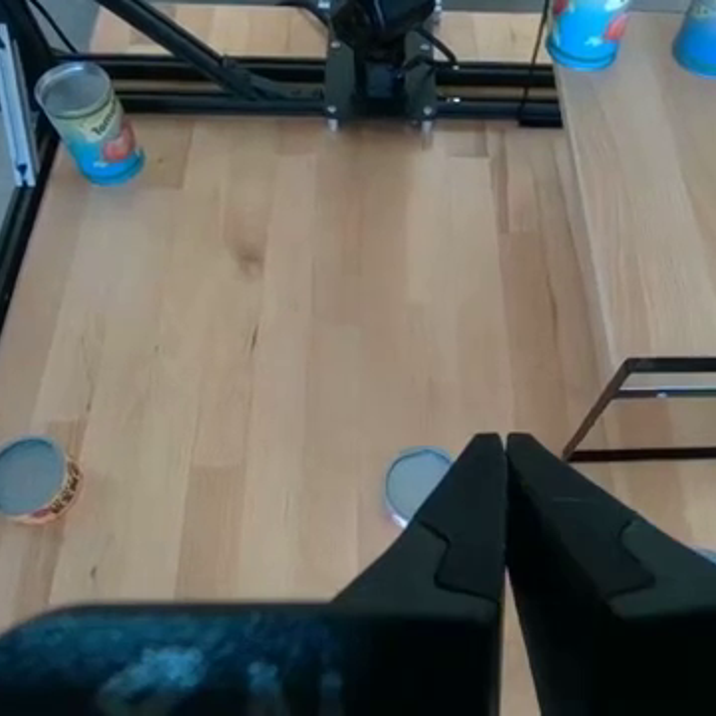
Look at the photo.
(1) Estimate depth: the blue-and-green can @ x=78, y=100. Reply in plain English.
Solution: The estimated depth of the blue-and-green can @ x=78, y=100 from the camera is 60.3cm.
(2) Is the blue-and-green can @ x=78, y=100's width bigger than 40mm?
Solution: Yes.
